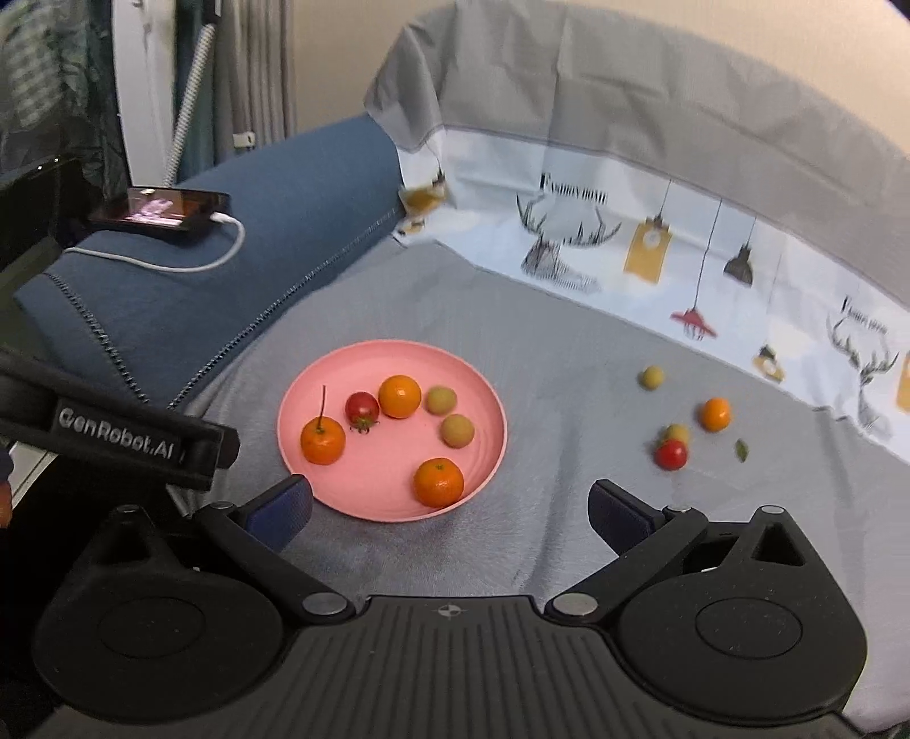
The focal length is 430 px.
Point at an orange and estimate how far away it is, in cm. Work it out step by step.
Position in the image: (437, 478)
Edges: (413, 482), (463, 482)
Size in pixels = 463 - 413 = 50 px
Real size ~ 3.9 cm
Distance = focal length * real size / size in pixels = 430 * 3.9 / 50 = 33.5 cm
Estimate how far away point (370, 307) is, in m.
0.496
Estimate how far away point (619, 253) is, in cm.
64.0
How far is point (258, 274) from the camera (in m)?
0.399
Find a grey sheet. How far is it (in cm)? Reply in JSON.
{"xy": [561, 362], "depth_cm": 48.2}
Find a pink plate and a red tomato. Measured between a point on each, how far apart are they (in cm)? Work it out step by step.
Pink plate: pixel (368, 483), depth ~ 34.0 cm
Red tomato: pixel (362, 409), depth ~ 36.7 cm
Difference across the image ~ 6.1 cm
Depth difference = 36.7 - 34.0 = 2.7 cm
Straight-line distance = sqrt(difference across the image**2 + depth difference**2) = sqrt(6.1**2 + 2.7**2) = 6.7 cm
